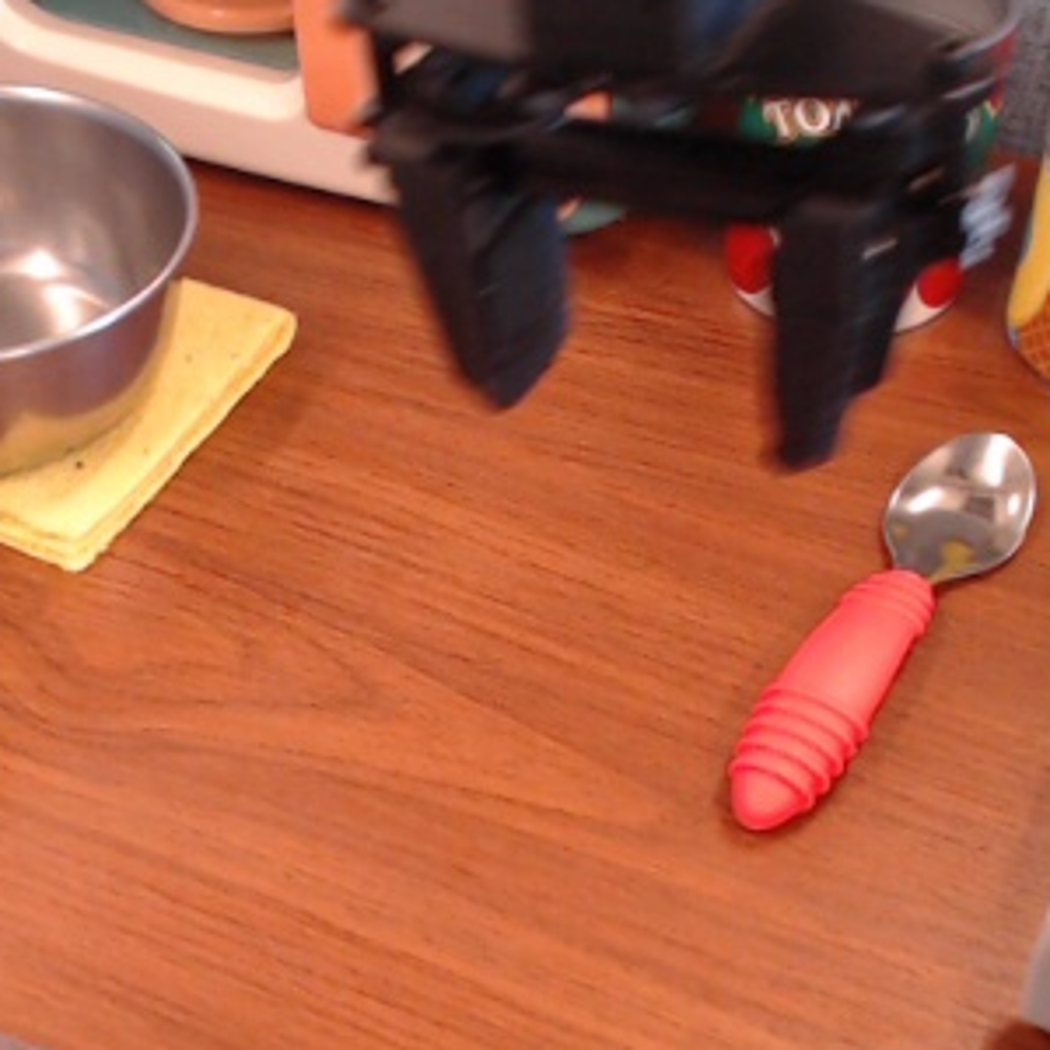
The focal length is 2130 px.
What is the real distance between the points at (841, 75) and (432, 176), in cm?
6.8
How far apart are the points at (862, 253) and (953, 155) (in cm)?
1.8
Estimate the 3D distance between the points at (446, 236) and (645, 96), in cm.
4.7
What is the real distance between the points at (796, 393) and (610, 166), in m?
0.044
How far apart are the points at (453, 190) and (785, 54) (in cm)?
5.7
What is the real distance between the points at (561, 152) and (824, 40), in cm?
4.5
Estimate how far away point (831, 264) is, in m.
0.300
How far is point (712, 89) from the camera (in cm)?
29.6
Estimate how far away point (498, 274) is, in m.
0.344
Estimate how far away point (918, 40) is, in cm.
29.3
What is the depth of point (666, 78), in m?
0.297
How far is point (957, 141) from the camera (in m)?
0.291
